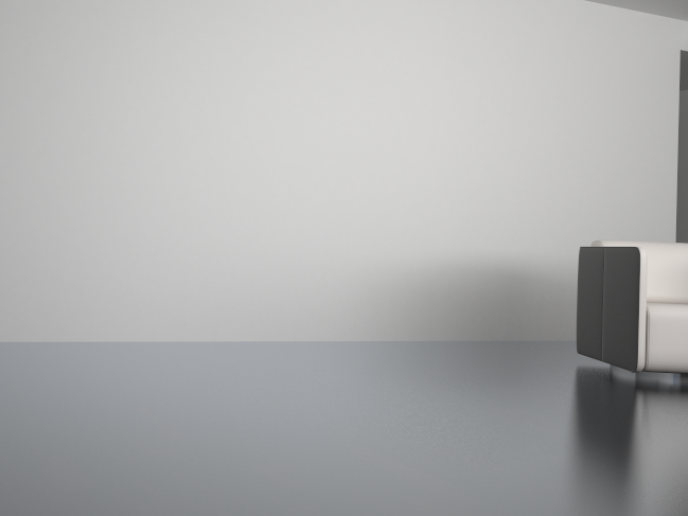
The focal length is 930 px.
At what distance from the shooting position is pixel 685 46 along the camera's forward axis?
744 centimetres

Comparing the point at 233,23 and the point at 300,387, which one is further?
the point at 233,23

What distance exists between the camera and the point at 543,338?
22.3ft

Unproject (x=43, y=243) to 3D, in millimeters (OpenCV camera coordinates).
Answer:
(-1649, -80, 5042)

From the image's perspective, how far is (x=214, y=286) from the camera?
5.55 metres

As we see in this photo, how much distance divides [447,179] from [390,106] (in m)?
0.65

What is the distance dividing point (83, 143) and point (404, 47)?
2260 millimetres

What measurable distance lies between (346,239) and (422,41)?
1.45 meters

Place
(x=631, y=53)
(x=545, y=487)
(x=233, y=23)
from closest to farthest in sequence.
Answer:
(x=545, y=487), (x=233, y=23), (x=631, y=53)

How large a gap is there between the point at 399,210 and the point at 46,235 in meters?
2.30

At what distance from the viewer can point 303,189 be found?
5.82 meters

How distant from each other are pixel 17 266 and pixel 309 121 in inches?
78.3

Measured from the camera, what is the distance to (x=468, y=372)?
473 cm

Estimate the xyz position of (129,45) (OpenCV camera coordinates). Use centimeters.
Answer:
(-123, -123, 524)

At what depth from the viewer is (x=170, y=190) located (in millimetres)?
5387

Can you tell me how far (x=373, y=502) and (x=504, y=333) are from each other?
179 inches

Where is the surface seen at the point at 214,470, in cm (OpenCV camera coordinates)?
(-33, 54, 240)

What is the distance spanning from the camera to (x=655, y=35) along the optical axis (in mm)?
7276

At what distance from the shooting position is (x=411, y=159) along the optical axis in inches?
244

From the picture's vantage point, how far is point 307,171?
19.1 ft

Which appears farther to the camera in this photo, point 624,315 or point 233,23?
point 233,23

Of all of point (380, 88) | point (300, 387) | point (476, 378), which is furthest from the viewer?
point (380, 88)

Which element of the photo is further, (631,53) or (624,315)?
(631,53)
